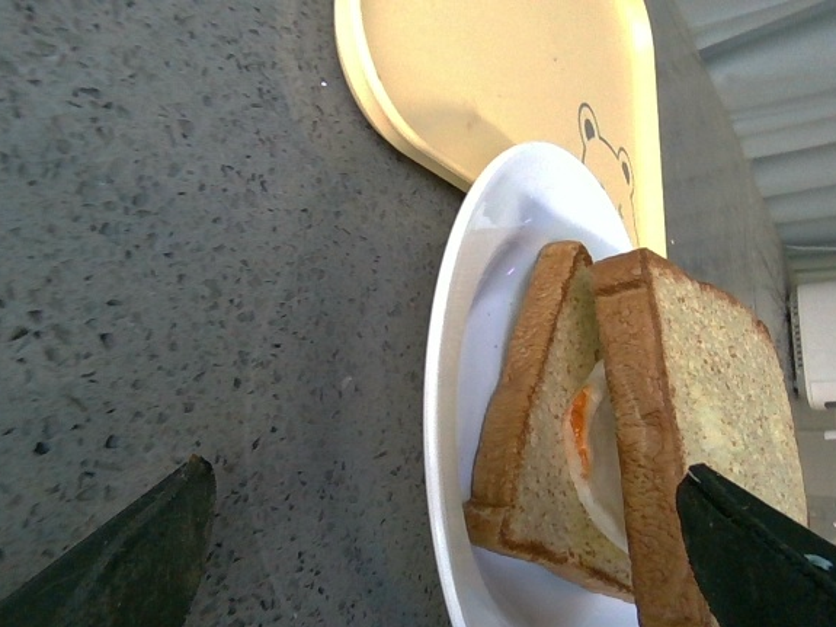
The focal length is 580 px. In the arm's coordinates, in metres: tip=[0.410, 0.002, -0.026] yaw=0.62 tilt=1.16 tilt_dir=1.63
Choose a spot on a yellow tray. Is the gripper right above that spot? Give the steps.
Yellow tray: at (460, 80)
Where the gripper would land: (268, 496)
Error right in the image ~ 0.051 m
Error up in the image ~ 0.151 m
Image right, in the arm's axes = (cos(yaw), sin(yaw)) = (cos(0.62), sin(0.62)) = (0.814, 0.581)
Image up, in the arm's axes = (-sin(yaw), cos(yaw)) = (-0.581, 0.814)
Move = error right * image right + error up * image up = 0.051 * (0.814, 0.581) + 0.151 * (-0.581, 0.814) = (-0.046, 0.153) m
Goal = tip + move = (0.410, 0.002) + (-0.046, 0.153) = (0.364, 0.155) m
Distance to move = sqrt((-0.046)**2 + 0.153**2) = 0.160 m
Lined up (within 0.02 m)? 0.160 >= 0.02, so no
